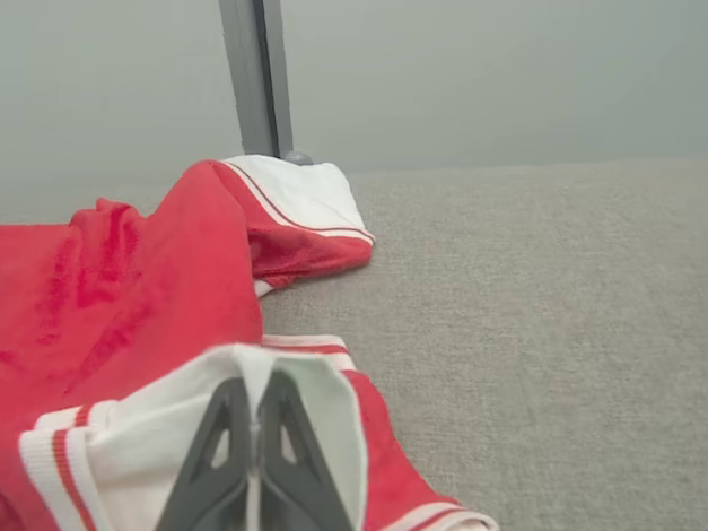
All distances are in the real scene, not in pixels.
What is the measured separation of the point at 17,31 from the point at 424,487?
0.72m

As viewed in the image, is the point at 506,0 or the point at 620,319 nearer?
the point at 620,319

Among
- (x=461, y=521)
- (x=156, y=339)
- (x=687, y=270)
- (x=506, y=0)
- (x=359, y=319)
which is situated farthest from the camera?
(x=506, y=0)

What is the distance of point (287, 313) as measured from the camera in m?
0.26

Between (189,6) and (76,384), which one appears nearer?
(76,384)

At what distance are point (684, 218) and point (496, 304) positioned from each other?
0.14 metres

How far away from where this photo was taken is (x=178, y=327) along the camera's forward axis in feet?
0.63

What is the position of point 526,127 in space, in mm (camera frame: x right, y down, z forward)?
(188, -154, 704)

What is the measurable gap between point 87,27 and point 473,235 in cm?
55.7

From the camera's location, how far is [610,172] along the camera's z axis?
1.299 feet

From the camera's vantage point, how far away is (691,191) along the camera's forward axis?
366 mm

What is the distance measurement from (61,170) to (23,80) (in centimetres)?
12.4

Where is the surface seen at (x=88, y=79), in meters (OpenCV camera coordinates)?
(-0.330, -0.234, 0.672)

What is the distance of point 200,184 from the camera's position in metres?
0.27

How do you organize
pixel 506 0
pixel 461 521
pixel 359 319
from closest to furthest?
pixel 461 521 → pixel 359 319 → pixel 506 0

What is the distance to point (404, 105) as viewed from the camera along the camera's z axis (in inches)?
27.15

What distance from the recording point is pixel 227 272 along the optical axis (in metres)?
0.21

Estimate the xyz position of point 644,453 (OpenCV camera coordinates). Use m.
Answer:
(0.099, 0.065, 0.206)

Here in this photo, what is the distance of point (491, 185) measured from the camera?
386mm

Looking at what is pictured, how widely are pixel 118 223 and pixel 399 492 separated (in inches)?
8.21

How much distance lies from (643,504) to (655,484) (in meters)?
0.01

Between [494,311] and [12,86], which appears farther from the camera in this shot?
[12,86]

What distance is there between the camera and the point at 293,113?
0.70m
